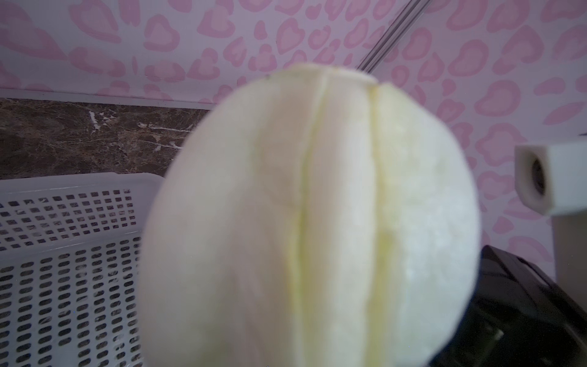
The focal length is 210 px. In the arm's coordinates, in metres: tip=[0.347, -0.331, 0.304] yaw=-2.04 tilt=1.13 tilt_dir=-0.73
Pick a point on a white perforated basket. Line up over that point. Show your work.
White perforated basket: at (72, 220)
Spot straight below the gripper: (190, 324)
Error right in the image ≈ -0.172 m
Error up in the image ≈ 0.102 m
Image right, in the arm's axes = (cos(yaw), sin(yaw)) = (cos(-2.04), sin(-2.04)) = (-0.452, -0.892)
Image up, in the arm's axes = (-sin(yaw), cos(yaw)) = (0.892, -0.452)
Move = error right × image right + error up × image up = -0.172 × (-0.452, -0.892) + 0.102 × (0.892, -0.452) = (0.169, 0.107) m
Goal = tip + move = (0.347, -0.331) + (0.169, 0.107) = (0.516, -0.224) m
Length of the move = √(0.169² + 0.107²) = 0.200 m
Lined up before moving (within 0.02 m)? 0.200 ≥ 0.02, so no
